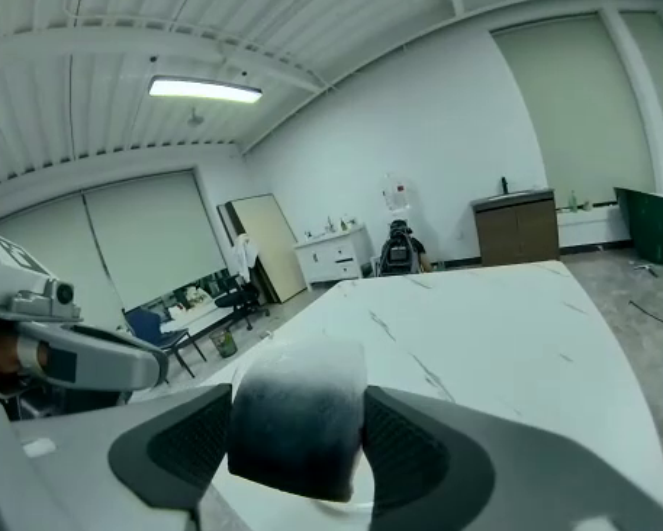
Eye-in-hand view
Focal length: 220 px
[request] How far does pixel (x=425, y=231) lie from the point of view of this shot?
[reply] around 277.6 cm
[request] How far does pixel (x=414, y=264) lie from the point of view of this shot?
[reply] around 183.9 cm
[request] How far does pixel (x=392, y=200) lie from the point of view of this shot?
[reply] around 262.0 cm
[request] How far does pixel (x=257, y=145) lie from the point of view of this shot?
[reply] around 372.5 cm
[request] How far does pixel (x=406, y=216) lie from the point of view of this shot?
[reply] around 256.0 cm
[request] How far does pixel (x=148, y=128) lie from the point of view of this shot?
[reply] around 203.4 cm
